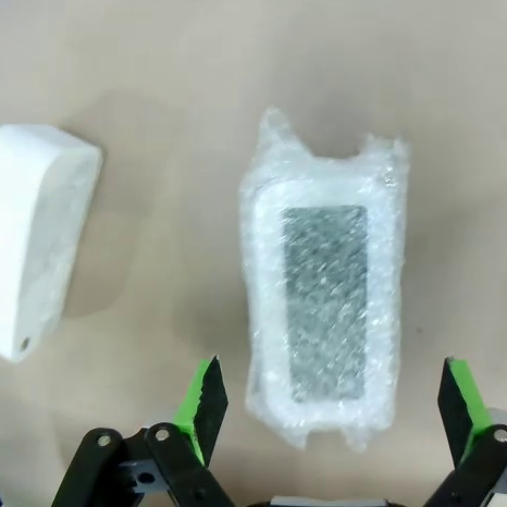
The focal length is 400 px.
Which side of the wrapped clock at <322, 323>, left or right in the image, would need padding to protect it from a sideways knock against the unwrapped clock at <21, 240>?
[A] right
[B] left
B
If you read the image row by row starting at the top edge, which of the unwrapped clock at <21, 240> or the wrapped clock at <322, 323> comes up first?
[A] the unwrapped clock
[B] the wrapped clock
A
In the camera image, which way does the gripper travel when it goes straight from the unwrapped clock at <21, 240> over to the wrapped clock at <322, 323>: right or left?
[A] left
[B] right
B
